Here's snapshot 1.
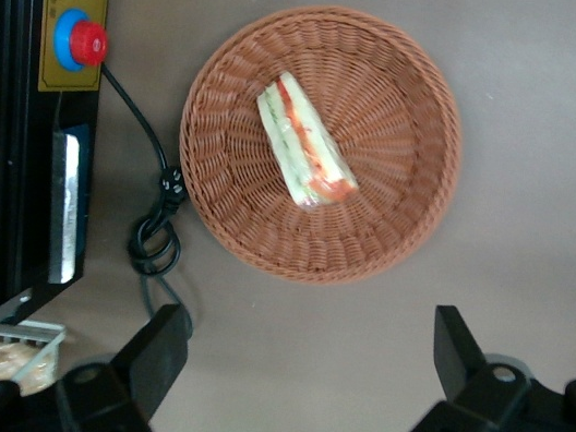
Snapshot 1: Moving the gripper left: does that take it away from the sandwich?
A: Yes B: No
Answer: B
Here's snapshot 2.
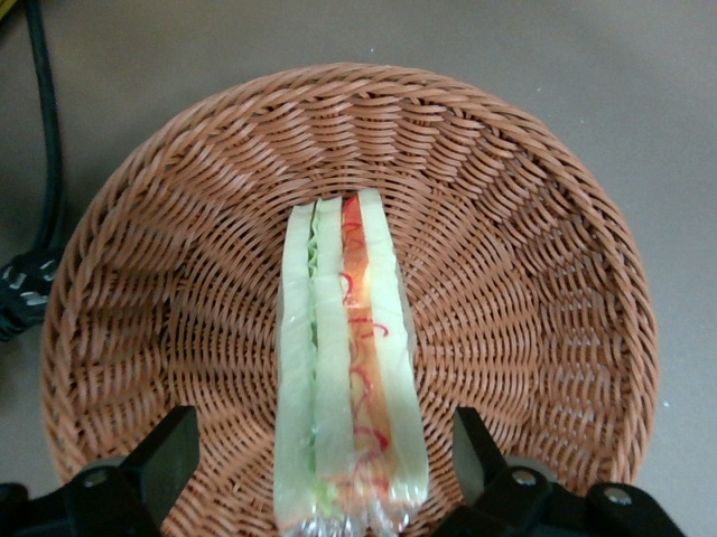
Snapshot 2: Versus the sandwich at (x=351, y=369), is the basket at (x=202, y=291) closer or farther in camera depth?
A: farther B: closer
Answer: A
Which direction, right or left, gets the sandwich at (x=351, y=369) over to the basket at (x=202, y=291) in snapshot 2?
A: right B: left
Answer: B
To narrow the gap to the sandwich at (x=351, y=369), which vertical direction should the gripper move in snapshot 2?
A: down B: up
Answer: B
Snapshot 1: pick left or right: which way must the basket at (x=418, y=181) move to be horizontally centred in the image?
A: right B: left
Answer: B
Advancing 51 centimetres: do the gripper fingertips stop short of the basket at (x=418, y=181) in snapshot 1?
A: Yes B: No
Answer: B
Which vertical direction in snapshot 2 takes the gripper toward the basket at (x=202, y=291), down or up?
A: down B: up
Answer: B
